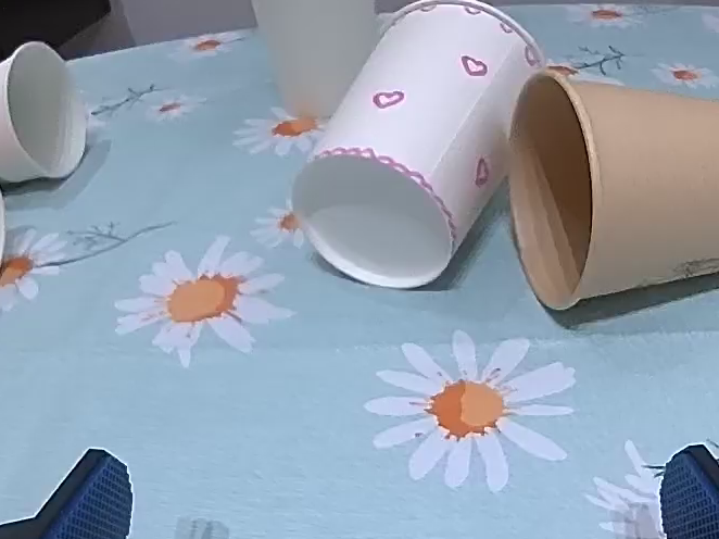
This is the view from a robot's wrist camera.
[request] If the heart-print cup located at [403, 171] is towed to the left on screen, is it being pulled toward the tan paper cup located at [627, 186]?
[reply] No
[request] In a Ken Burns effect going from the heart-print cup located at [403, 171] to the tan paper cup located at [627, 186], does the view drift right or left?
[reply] Right
